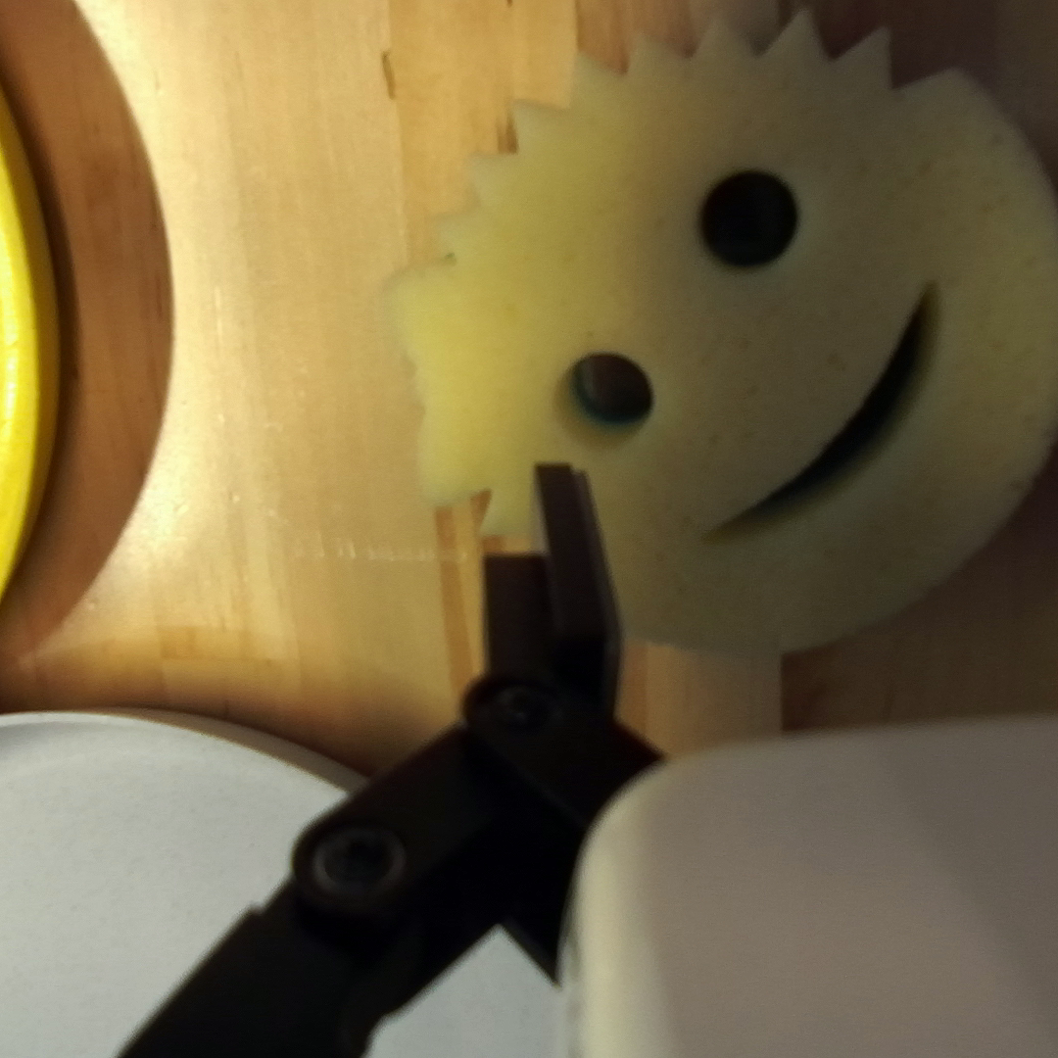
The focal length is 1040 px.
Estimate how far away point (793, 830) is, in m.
0.07
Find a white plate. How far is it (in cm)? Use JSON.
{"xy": [10, 880], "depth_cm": 27.2}
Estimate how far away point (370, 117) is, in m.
0.20
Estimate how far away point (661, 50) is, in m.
0.15
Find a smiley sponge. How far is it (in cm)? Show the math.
Position in the image: (742, 310)
Edge pixels: (500, 157), (1018, 500)
Apparent size = sqrt((1018 - 500)^2 + (500 - 157)^2) = 621 px
Physical size: about 9.3 cm
Depth = focal length * physical size / apparent size = 1040 * 9.3 / 621 = 15.6 cm
